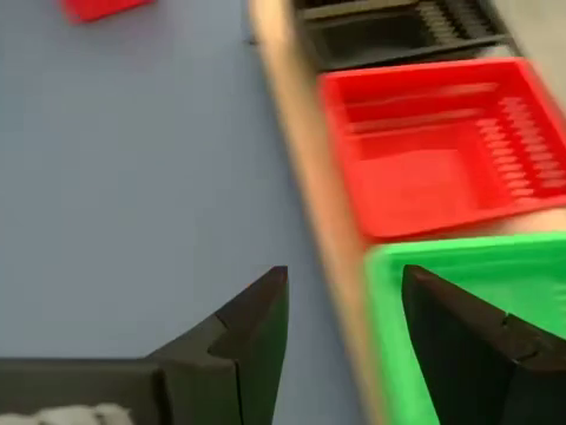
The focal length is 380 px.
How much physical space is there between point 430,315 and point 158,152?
29.3 cm

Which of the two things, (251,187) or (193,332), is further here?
(251,187)

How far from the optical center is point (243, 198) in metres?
0.319

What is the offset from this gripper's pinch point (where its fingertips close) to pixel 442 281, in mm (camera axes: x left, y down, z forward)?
(-21, -3, -19)

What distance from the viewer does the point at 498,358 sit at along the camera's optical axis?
5.9cm

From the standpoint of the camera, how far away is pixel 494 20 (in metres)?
0.301

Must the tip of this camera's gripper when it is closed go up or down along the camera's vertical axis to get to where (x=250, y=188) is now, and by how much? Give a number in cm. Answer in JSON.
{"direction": "up", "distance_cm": 3.9}

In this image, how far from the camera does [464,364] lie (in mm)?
70

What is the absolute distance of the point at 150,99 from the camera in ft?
1.163

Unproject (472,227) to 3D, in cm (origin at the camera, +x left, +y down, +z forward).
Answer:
(-11.8, 0.9, 23.0)

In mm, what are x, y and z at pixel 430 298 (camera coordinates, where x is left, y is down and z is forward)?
(-33, 19, 84)

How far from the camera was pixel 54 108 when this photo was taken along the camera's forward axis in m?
0.344

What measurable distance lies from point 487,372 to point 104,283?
27.5cm

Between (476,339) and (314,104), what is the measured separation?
0.862 feet

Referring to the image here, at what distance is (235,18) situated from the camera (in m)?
0.409

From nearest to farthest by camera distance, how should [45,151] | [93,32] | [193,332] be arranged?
[193,332] → [45,151] → [93,32]

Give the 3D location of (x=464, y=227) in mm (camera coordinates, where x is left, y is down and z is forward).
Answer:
(-111, 9, 227)

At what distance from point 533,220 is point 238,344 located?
0.259m

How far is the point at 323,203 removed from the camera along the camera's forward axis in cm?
27.0

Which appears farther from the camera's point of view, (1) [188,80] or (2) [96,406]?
(1) [188,80]

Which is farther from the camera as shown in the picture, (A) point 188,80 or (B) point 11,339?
(A) point 188,80

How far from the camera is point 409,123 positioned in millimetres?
289

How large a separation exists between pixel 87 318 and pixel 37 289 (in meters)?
0.043

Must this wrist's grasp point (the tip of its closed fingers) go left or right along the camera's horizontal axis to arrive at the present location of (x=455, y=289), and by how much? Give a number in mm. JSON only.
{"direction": "right", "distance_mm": 22}

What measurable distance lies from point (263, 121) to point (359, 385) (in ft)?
0.771

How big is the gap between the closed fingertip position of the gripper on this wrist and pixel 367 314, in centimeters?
14.0

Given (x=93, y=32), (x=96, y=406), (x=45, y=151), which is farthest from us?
(x=93, y=32)
